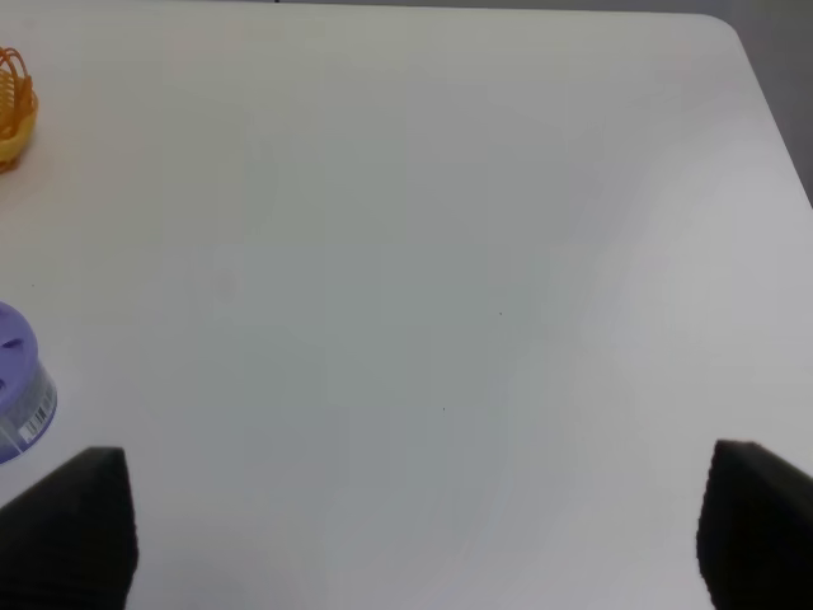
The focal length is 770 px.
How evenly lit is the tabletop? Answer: Fairly evenly, with soft, dim light.
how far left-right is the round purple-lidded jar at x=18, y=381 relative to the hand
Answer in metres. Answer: left: 0.173
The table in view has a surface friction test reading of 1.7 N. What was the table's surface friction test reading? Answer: 1.7 N
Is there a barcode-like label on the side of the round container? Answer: Yes, a barcode-like label is visible on its side.
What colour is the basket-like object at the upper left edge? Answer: It is yellow-orange.
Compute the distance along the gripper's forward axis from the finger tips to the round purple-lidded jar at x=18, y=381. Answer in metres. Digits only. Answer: 0.220
